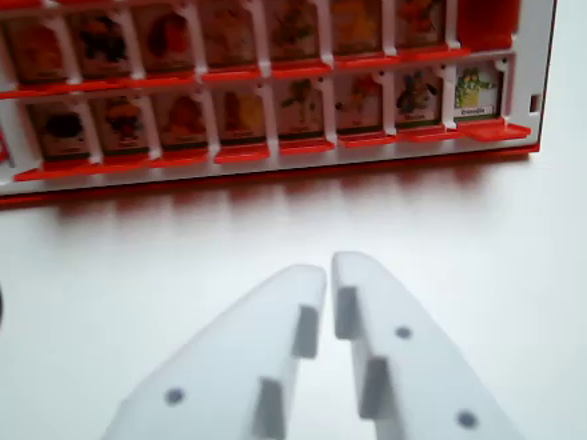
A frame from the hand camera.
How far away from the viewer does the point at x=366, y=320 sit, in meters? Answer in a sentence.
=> It's about 0.084 metres away.
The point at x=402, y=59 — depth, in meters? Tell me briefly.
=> Maybe 0.225 metres.
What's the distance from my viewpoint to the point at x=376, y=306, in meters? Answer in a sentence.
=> The depth is 0.087 metres.
